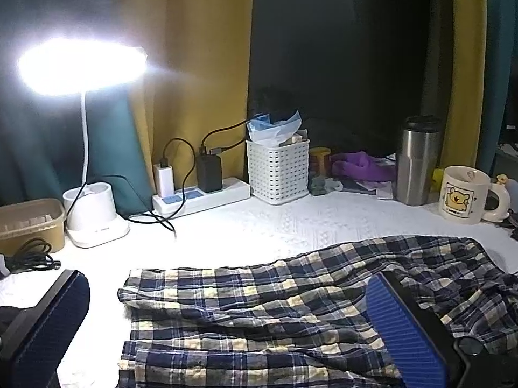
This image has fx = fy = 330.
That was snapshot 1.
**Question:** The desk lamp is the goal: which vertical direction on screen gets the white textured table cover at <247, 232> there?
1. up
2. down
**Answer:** 1

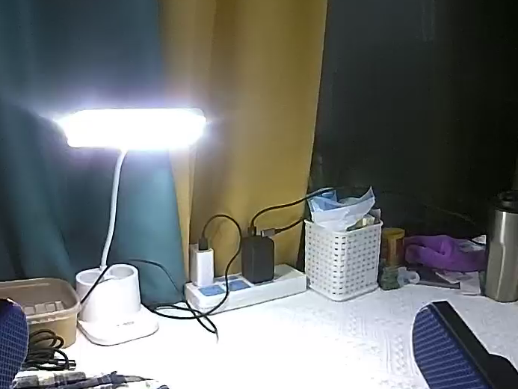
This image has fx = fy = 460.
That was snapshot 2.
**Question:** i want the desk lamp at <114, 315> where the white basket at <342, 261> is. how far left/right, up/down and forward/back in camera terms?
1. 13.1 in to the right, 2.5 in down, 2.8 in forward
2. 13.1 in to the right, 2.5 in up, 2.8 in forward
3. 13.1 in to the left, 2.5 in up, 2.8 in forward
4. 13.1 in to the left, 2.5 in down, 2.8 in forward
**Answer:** 2

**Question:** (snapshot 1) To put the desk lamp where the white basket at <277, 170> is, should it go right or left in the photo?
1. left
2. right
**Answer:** 2

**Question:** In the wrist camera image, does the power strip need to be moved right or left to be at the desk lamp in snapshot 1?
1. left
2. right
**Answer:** 1

